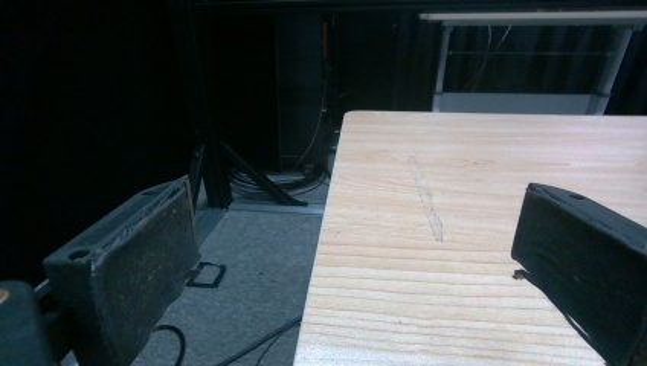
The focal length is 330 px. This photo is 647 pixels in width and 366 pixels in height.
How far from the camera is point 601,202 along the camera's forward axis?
0.817 ft
